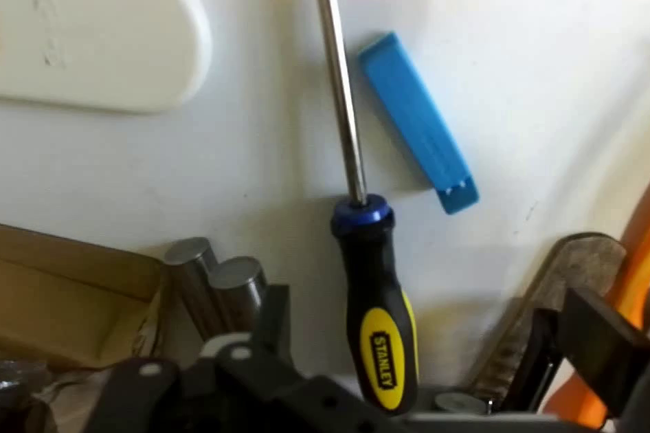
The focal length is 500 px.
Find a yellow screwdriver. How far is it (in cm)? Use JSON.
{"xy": [382, 329], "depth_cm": 18.4}
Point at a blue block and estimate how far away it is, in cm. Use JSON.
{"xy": [418, 124], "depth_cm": 15.9}
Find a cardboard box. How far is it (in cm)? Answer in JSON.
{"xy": [23, 281], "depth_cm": 19.6}
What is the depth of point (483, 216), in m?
0.19
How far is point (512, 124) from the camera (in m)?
0.17
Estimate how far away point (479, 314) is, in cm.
21.0
